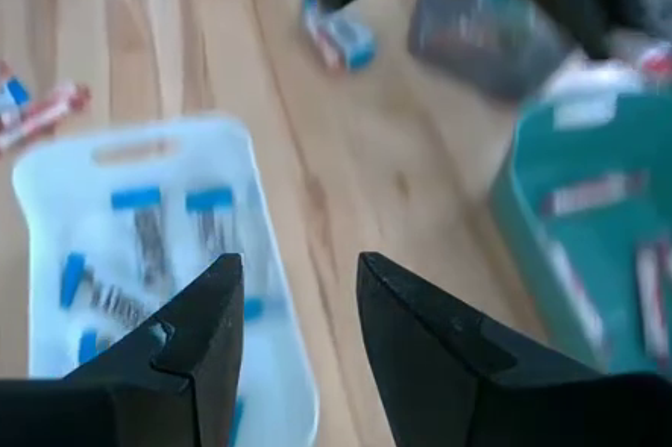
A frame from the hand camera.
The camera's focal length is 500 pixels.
The axial distance from the jaws to the teal bin at (671, 138) is 9.3 inches.
The lateral move that lines the hand up with the teal bin at (671, 138) is 10.7 inches to the right.
